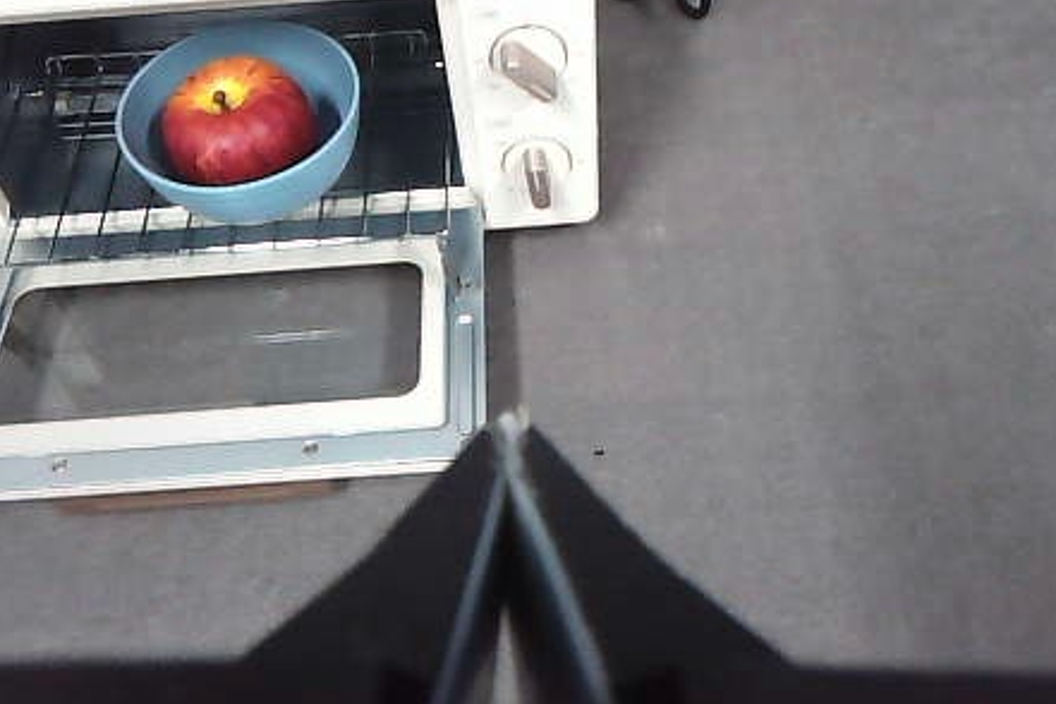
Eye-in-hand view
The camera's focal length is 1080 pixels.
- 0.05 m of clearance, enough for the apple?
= no
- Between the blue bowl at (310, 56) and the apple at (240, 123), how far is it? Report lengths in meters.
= 0.063
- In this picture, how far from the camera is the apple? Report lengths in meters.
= 0.516
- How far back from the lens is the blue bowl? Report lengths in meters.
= 0.558
